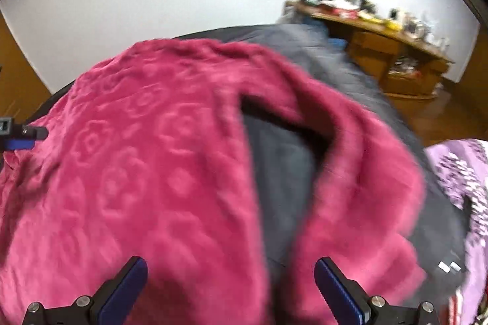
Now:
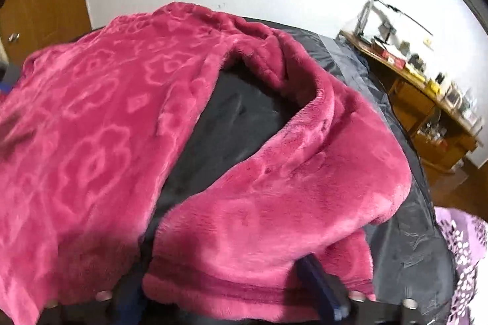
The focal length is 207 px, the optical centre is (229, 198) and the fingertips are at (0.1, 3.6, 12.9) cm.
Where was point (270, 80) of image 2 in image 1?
[284, 115]
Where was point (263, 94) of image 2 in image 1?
[277, 127]
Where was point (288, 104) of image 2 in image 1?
[306, 133]
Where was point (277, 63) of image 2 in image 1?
[286, 97]
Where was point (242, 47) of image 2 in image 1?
[245, 87]
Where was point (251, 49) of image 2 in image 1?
[256, 87]
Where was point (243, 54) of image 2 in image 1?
[249, 94]
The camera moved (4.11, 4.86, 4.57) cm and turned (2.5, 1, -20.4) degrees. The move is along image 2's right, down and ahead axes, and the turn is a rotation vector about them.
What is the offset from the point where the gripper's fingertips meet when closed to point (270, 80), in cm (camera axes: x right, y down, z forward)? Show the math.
In image 1: (284, 115)
Lens distortion: too large to triangulate
Depth ~ 21.3 cm
Right of the camera ~ 4.9 cm
Down from the camera ~ -14.1 cm
Offset = (right, down, depth) - fingertips = (4.9, -14.1, 21.3) - (0.1, 3.6, 12.9) = (4.8, -17.7, 8.4) cm
If I closed now, would that point be between the fingertips? no
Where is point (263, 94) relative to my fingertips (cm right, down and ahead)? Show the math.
In image 1: (277, 127)
Lens distortion: too large to triangulate
Depth ~ 21.9 cm
Right of the camera ~ 4.0 cm
Down from the camera ~ -12.3 cm
Offset = (right, down, depth) - fingertips = (4.0, -12.3, 21.9) - (0.1, 3.6, 12.9) = (3.9, -15.9, 9.0) cm
If I closed now, would that point be between the fingertips? no
